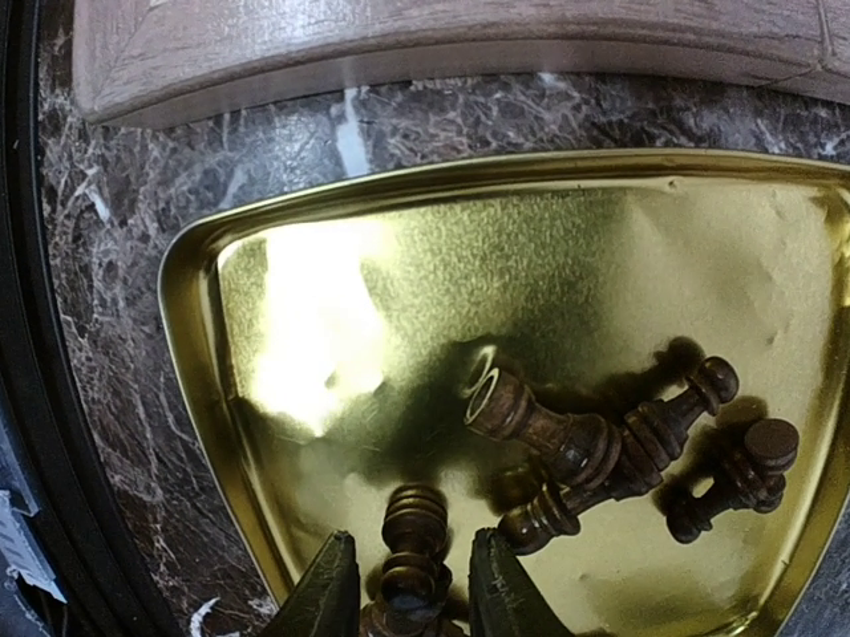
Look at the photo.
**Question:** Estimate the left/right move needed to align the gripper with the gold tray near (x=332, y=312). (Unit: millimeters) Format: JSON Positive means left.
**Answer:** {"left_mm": 18}

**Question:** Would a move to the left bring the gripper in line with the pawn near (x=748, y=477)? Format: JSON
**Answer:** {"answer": false}

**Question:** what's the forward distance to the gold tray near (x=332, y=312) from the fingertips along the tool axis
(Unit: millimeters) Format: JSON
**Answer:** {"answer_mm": 25}

